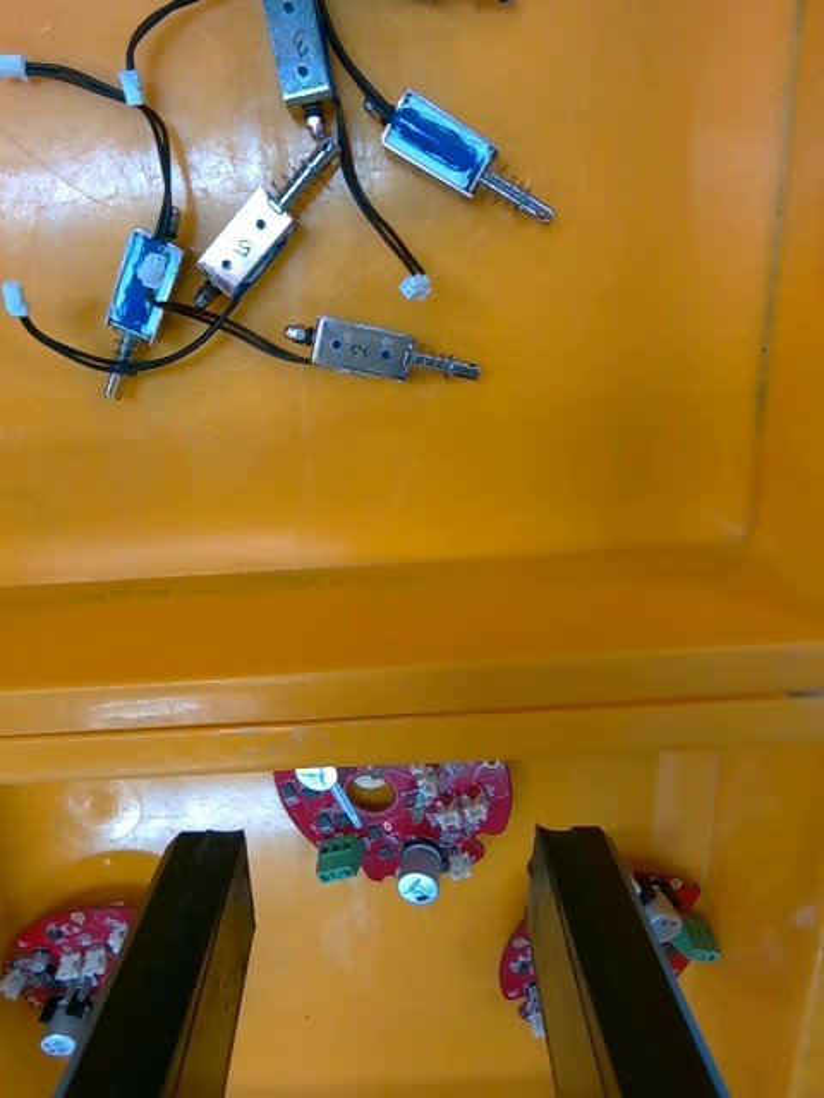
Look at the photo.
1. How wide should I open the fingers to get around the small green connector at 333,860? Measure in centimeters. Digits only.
1.7
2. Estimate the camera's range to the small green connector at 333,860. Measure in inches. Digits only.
10.3
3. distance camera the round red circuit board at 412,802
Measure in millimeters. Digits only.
258
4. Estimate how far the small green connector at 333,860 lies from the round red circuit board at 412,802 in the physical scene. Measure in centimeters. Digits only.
4.0
